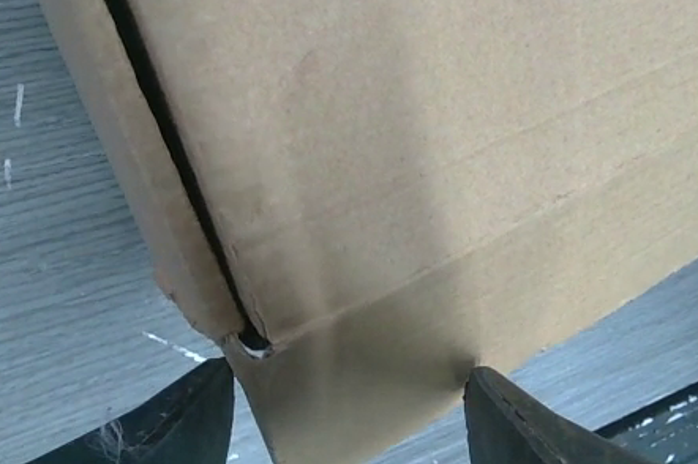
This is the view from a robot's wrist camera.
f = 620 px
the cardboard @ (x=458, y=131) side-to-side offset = 0.022m right.
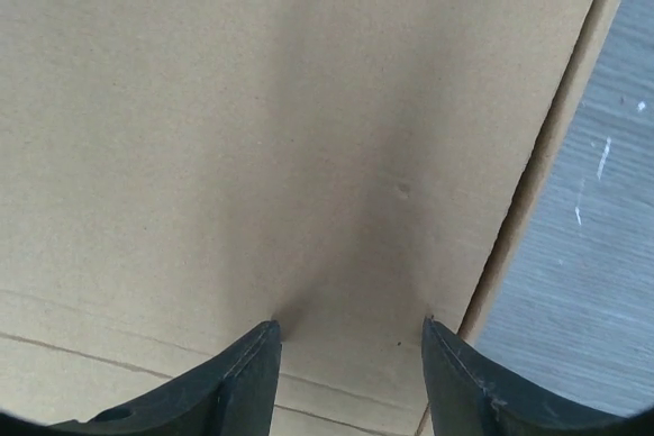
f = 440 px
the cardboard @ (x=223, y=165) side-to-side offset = 0.041m left.
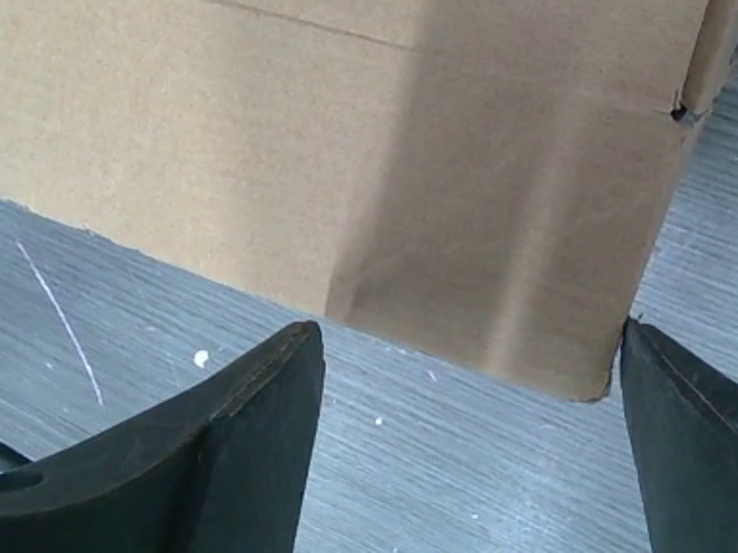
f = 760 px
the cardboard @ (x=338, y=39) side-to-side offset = 0.022m left.
